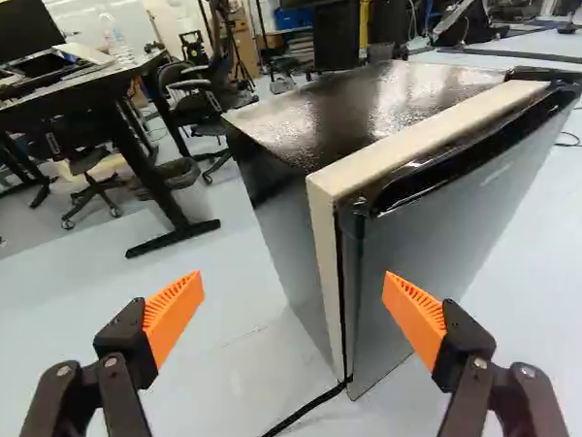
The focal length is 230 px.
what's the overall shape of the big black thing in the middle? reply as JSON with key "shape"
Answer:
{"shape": "box"}
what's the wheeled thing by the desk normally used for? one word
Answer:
sitting
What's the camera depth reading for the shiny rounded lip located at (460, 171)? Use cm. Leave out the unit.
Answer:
24.8
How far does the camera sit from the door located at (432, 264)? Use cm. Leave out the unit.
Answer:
35.6
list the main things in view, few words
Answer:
mini fridge, desk, office chairs, cable, orange-tipped gripper
